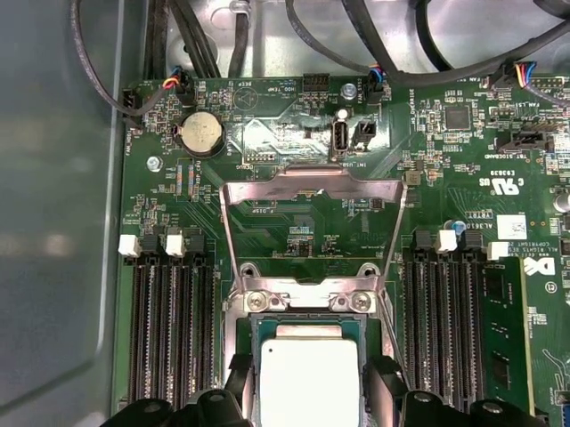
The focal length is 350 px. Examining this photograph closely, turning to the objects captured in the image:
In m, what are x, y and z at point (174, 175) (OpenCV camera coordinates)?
(-0.053, -0.021, 0.171)

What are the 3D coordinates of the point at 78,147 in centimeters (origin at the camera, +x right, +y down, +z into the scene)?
(-8.3, -2.9, 14.2)

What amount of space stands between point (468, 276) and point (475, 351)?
0.03m

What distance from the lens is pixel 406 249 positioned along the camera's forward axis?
0.530 feet

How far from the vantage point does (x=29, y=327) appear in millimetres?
116

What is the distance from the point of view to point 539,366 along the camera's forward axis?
0.15m

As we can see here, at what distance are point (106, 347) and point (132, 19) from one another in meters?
0.16

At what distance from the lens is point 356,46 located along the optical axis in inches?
7.48

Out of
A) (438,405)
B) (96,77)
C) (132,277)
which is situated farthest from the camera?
(132,277)

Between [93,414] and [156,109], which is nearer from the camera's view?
[93,414]

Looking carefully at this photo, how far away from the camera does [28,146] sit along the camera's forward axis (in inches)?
4.52

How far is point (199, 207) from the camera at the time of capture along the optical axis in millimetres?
168

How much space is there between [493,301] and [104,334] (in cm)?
16.9

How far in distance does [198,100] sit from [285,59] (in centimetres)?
5.4

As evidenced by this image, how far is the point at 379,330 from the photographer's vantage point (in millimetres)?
157

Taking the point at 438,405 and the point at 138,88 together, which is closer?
the point at 438,405

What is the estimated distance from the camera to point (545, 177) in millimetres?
164

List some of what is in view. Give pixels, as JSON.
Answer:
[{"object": "cpu cover", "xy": [312, 186]}]
